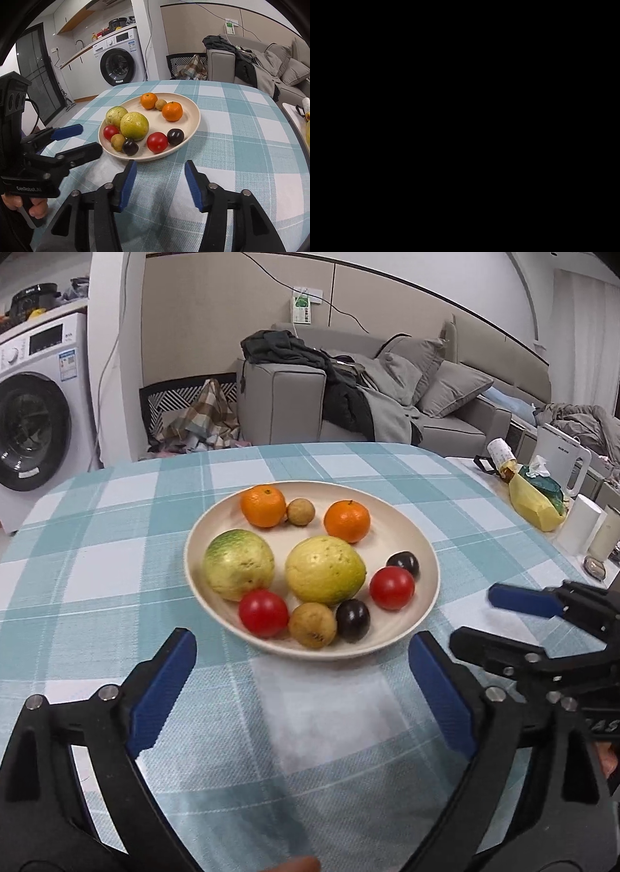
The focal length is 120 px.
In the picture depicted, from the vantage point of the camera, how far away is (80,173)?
0.176 m

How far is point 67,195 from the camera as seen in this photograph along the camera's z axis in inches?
5.55

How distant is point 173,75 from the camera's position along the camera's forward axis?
1.490 meters

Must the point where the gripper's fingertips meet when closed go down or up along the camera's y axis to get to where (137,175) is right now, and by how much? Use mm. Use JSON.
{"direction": "down", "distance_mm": 22}

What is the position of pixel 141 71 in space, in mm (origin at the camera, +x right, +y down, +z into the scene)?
(-196, -643, 1086)

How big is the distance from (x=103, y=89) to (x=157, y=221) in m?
1.770

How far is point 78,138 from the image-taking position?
0.255 meters

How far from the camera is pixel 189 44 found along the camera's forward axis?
1158 millimetres

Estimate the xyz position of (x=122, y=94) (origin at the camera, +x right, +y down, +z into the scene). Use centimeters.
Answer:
(-13.9, -14.7, 40.3)

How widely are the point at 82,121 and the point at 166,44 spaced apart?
4.789ft

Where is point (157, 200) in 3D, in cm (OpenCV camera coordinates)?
(-0.4, 8.1, 13.1)

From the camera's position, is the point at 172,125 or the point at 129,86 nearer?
the point at 172,125

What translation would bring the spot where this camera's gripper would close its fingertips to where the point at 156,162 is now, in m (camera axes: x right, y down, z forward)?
(-0.007, 0.005, 0.044)

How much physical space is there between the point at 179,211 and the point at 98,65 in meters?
1.679

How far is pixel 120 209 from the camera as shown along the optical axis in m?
0.063

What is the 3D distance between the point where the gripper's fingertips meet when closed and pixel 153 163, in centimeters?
4.6

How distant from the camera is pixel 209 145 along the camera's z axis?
17.9 cm

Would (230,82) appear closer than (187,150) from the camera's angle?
No

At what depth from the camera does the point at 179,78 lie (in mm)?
1433

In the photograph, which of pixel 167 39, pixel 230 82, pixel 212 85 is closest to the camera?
pixel 212 85

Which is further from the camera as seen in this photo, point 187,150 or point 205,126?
point 205,126

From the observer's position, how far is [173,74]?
1478 mm

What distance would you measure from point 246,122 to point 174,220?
8.76 inches

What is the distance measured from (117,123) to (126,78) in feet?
3.675

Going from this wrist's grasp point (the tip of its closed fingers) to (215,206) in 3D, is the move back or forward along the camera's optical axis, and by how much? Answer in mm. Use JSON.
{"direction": "back", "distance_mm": 73}

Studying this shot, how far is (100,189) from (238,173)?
0.533 feet

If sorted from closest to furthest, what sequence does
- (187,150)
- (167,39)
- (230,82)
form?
(187,150) < (230,82) < (167,39)
